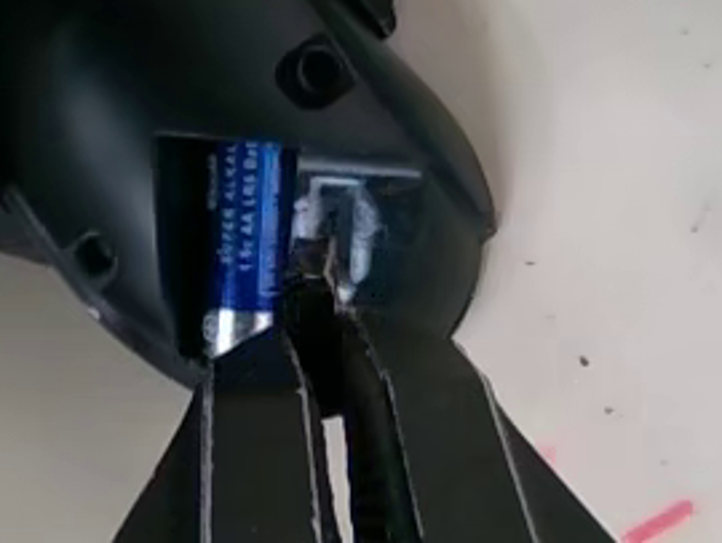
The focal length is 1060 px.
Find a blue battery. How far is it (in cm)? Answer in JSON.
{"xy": [252, 177], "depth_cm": 15.1}
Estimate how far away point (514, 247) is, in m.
0.164
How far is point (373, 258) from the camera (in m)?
0.158
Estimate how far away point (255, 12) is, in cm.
14.7
